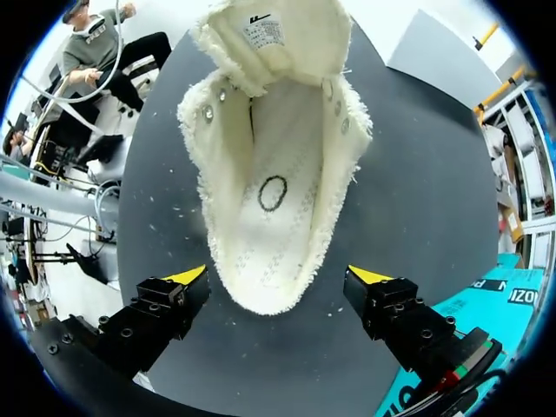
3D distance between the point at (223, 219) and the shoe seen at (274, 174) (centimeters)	6
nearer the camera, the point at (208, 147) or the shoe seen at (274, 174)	point at (208, 147)
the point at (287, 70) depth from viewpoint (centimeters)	11
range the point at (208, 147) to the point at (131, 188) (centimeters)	16
